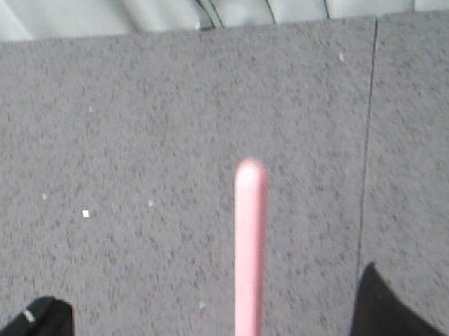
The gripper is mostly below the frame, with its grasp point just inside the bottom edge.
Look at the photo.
What's the move from fingertips to the pale pink chopstick, per gripper axis? Give it in cm. Number only. Positive means left and up and forward.

(-0.7, 3.2, -0.2)

